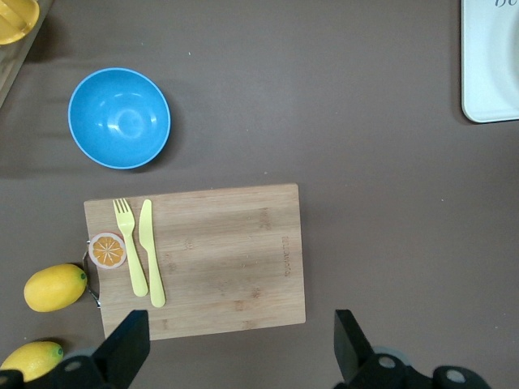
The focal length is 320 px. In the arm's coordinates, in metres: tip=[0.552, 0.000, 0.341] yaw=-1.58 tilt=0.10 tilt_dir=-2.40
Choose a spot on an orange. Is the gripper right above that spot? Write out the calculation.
Orange: pixel (107, 249)
Going straight down, the gripper lands at: (240, 203)
Gap right in the picture ~ -0.205 m
Gap up in the picture ~ -0.064 m
Picture right, in the arm's axes = (cos(yaw), sin(yaw)) = (cos(-1.58), sin(-1.58)) = (-0.009, -1.000)
Picture up, in the arm's axes = (-sin(yaw), cos(yaw)) = (1.000, -0.009)
Move = gap right * picture right + gap up * picture up = -0.205 * (-0.009, -1.000) + (-0.064) * (1.000, -0.009) = (-0.062, 0.206) m
Target = tip + move = (0.552, 0.000) + (-0.062, 0.206) = (0.490, 0.206) m
Distance to move = sqrt((-0.062)**2 + 0.206**2) = 0.215 m
Lined up (within 0.02 m)? 0.215 >= 0.02, so no
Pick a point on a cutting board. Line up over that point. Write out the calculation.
Cutting board: pixel (229, 253)
Going straight down, the gripper lands at: (240, 203)
Gap right in the picture ~ -0.018 m
Gap up in the picture ~ -0.080 m
Picture right, in the arm's axes = (cos(yaw), sin(yaw)) = (cos(-1.58), sin(-1.58)) = (-0.009, -1.000)
Picture up, in the arm's axes = (-sin(yaw), cos(yaw)) = (1.000, -0.009)
Move = gap right * picture right + gap up * picture up = -0.018 * (-0.009, -1.000) + (-0.080) * (1.000, -0.009) = (-0.080, 0.019) m
Target = tip + move = (0.552, 0.000) + (-0.080, 0.019) = (0.472, 0.019) m
Distance to move = sqrt((-0.080)**2 + 0.019**2) = 0.082 m
Lined up to begin with (within 0.02 m)? 0.082 >= 0.02, so no
